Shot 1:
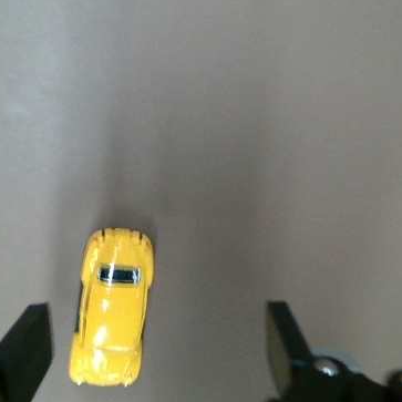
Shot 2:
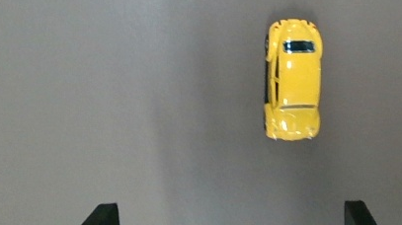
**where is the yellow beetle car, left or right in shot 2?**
Right.

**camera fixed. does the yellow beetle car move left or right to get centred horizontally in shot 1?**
Right.

